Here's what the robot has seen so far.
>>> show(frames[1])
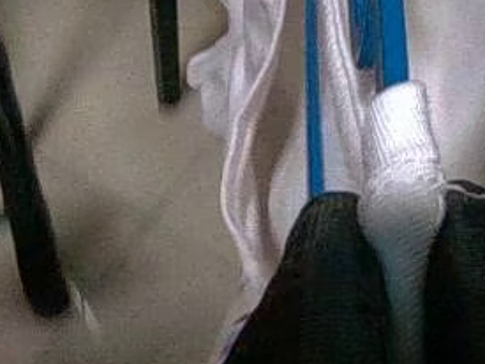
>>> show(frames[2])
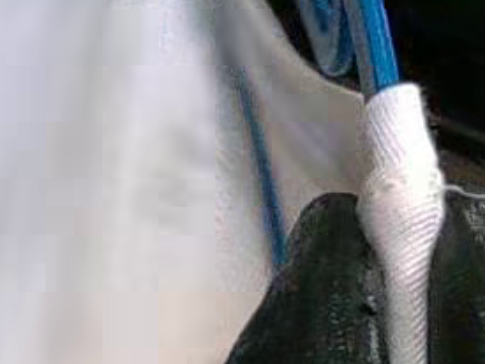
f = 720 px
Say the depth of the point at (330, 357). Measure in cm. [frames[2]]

roughly 6.2 centimeters

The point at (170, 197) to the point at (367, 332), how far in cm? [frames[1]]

roughly 80.4 centimeters

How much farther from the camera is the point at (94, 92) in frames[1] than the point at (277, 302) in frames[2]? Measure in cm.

86.1 centimeters

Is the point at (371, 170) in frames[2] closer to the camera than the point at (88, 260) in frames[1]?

yes

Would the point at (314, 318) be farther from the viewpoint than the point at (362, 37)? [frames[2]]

no

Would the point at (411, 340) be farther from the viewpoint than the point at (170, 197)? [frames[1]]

no

